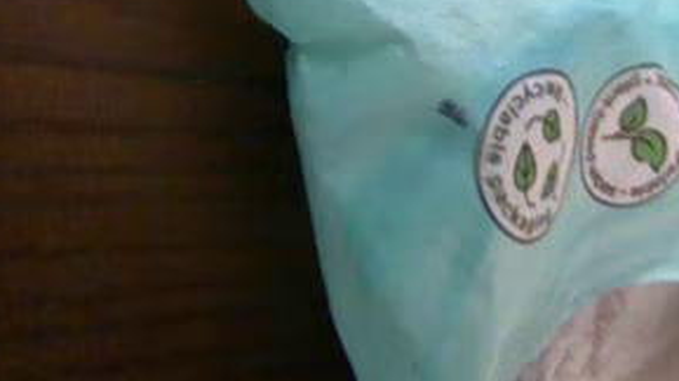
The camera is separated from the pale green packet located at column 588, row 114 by 76 millimeters.
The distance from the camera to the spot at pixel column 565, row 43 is 72 millimeters.
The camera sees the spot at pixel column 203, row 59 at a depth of 72 millimeters.
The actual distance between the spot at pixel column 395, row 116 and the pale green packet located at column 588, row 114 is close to 22 millimeters.
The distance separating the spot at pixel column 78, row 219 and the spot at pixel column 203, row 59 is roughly 18 millimeters.
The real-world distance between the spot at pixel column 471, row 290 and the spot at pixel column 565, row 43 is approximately 25 millimeters.
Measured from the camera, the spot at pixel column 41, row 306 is 72 millimeters away.
